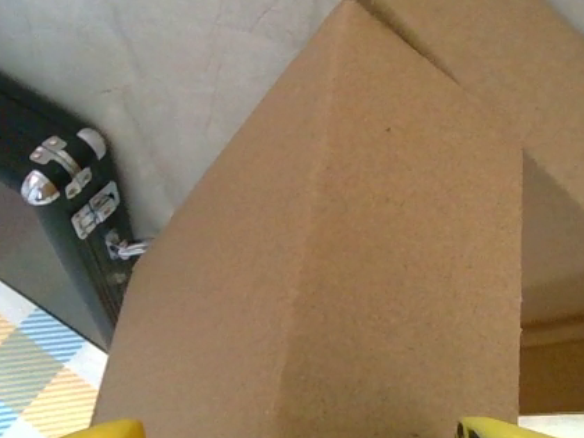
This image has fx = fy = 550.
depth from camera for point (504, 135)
About 141 mm.

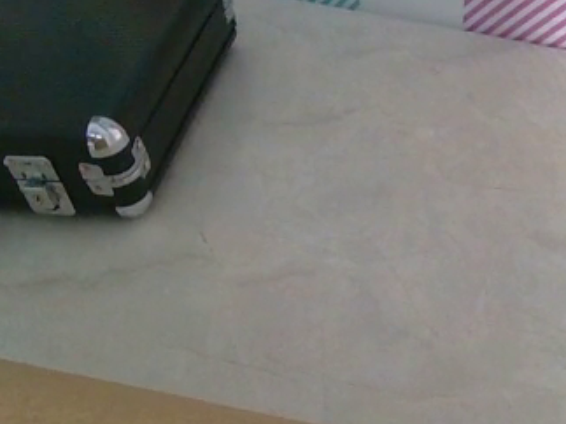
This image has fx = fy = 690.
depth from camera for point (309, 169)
About 421 mm.

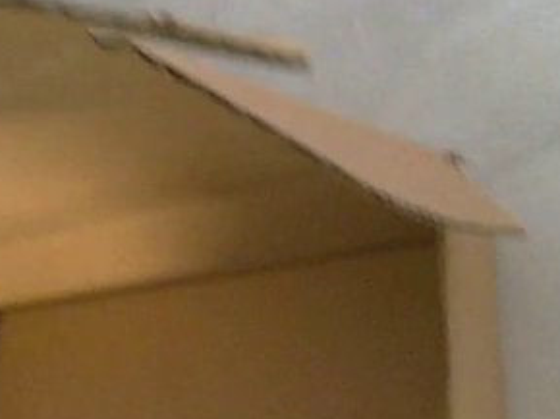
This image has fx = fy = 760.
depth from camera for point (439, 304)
About 286 mm.

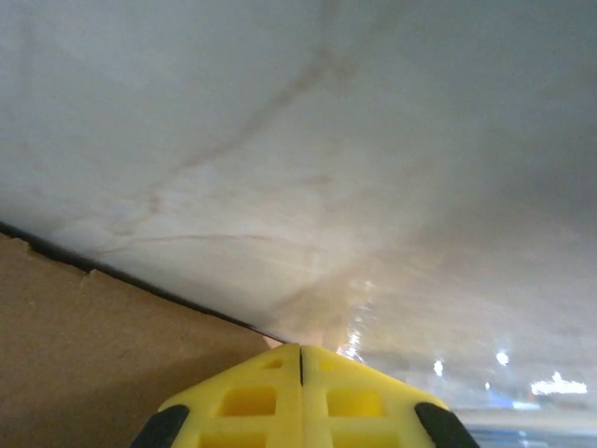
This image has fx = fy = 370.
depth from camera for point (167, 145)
About 41 mm.

